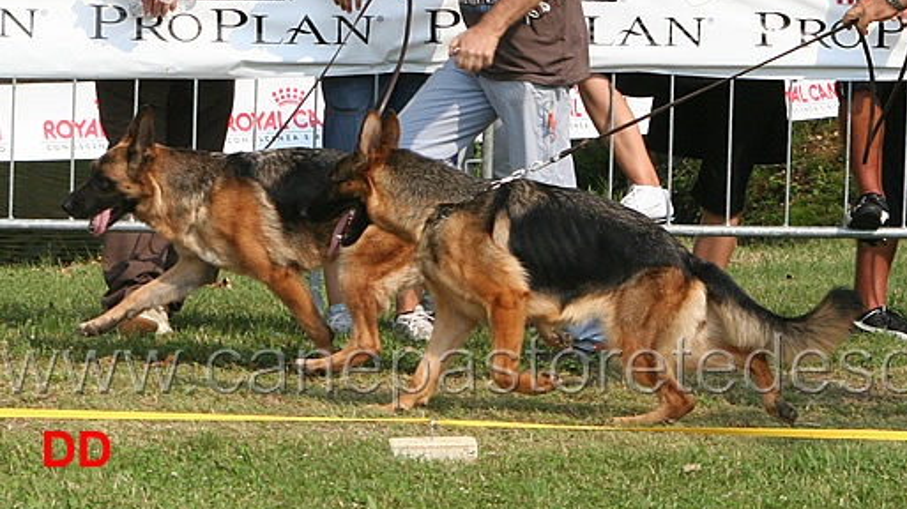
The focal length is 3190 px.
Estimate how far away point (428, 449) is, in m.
9.789
